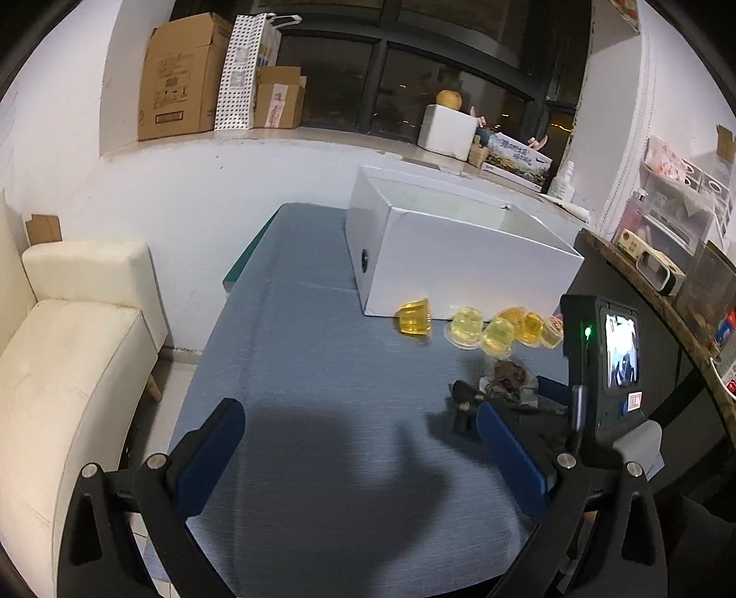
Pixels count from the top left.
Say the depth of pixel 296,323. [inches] Looks like 10.6 inches.
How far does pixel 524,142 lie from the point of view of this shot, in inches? About 36.5 inches from the camera.
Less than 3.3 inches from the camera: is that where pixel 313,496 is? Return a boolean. false
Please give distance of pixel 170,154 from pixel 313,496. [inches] The distance is about 26.6 inches.
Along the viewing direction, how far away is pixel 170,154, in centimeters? 43.6 centimeters from the camera.
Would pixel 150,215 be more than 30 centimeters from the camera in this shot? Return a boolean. true
